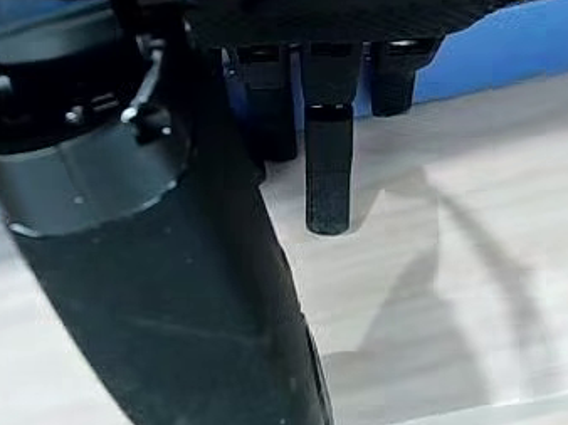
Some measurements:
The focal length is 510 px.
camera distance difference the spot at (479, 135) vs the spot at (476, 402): 4 cm
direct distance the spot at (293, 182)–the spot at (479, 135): 7 cm
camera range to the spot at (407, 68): 15 cm
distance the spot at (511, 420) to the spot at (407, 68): 10 cm
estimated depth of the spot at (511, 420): 13 cm
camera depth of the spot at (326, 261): 16 cm
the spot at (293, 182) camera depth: 17 cm
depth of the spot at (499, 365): 13 cm
